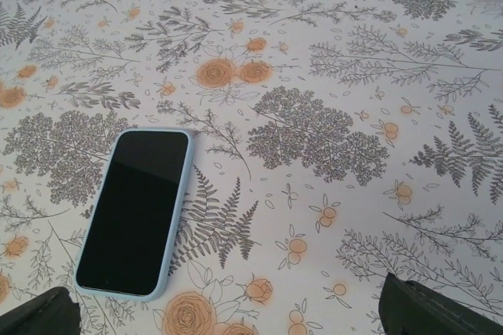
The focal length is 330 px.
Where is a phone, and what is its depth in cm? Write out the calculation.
Location: (126, 248)
Endpoints: (116, 296), (151, 129)
Size in the image = sqrt((151 - 116)^2 + (296 - 129)^2) = 171 px
Real size: about 14.8 cm
Depth = focal length * real size / size in the image = 330 * 14.8 / 171 = 28.6 cm
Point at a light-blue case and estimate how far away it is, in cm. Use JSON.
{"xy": [158, 291], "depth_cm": 24.5}
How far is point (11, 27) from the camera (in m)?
0.432
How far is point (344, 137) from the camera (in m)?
0.285
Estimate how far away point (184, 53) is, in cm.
35.9
